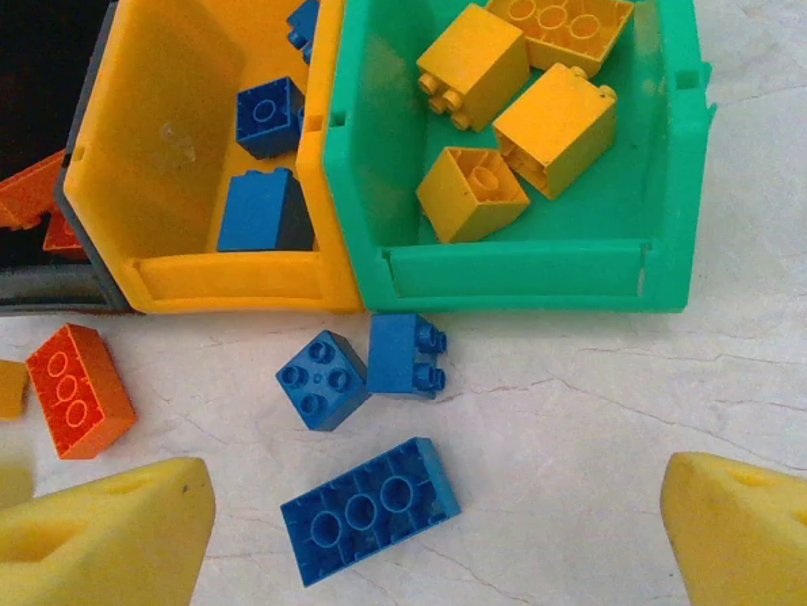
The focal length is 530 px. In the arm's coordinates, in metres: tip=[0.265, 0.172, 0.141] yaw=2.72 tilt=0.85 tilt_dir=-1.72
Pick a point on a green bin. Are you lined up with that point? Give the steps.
Green bin: at (515, 274)
Where the gripper would land if lowered straight down: (531, 477)
Gap right in the image ≈ 0.005 m, after correcting for the viewing angle (in raw pixels, the point is left of the landing spot)
Gap up in the image ≈ 0.070 m
Image right, in the arm's axes = (cos(yaw), sin(yaw)) = (cos(2.72), sin(2.72)) = (-0.912, 0.409)
Image up, in the arm's axes = (-sin(yaw), cos(yaw)) = (-0.409, -0.912)
Move = gap right × image right + gap up × image up = 0.005 × (-0.912, 0.409) + 0.070 × (-0.409, -0.912) = (-0.033, -0.062) m
Target = tip + move = (0.265, 0.172) + (-0.033, -0.062) = (0.232, 0.110) m
Distance to move = √((-0.033)² + (-0.062)²) = 0.070 m
Lined up (within 0.02 m)? 0.070 ≥ 0.02, so no
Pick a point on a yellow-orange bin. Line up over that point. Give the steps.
Yellow-orange bin: at (176, 118)
Where the gripper would land if lowered straight down: (531, 477)
Gap right in the image ≈ -0.158 m
Gap up in the image ≈ 0.171 m
Image right, in the arm's axes = (cos(yaw), sin(yaw)) = (cos(2.72), sin(2.72)) = (-0.912, 0.409)
Image up, in the arm's axes = (-sin(yaw), cos(yaw)) = (-0.409, -0.912)
Move = gap right × image right + gap up × image up = -0.158 × (-0.912, 0.409) + 0.171 × (-0.409, -0.912) = (0.074, -0.221) m
Target = tip + move = (0.265, 0.172) + (0.074, -0.221) = (0.339, -0.049) m
Distance to move = √(0.074² + (-0.221)²) = 0.233 m
Lined up before moving (within 0.02 m)? 0.233 ≥ 0.02, so no
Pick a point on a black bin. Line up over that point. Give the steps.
Black bin: at (54, 37)
Where the gripper would land if lowered straight down: (531, 477)
Gap right in the image ≈ -0.259 m
Gap up in the image ≈ 0.252 m
Image right, in the arm's axes = (cos(yaw), sin(yaw)) = (cos(2.72), sin(2.72)) = (-0.912, 0.409)
Image up, in the arm's axes = (-sin(yaw), cos(yaw)) = (-0.409, -0.912)
Move = gap right × image right + gap up × image up = -0.259 × (-0.912, 0.409) + 0.252 × (-0.409, -0.912) = (0.133, -0.336) m
Target = tip + move = (0.265, 0.172) + (0.133, -0.336) = (0.398, -0.164) m
Distance to move = √(0.133² + (-0.336)²) = 0.361 m
Lined up before moving (within 0.02 m)? 0.361 ≥ 0.02, so no
